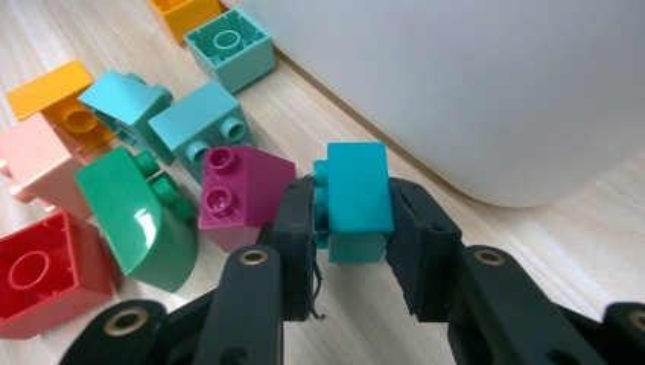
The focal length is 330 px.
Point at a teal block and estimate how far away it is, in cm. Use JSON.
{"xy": [228, 43], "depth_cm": 16.8}
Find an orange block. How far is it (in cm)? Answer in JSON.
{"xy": [47, 95], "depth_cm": 13.7}
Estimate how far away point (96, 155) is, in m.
0.159
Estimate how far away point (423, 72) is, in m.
0.098
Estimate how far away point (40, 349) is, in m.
0.119
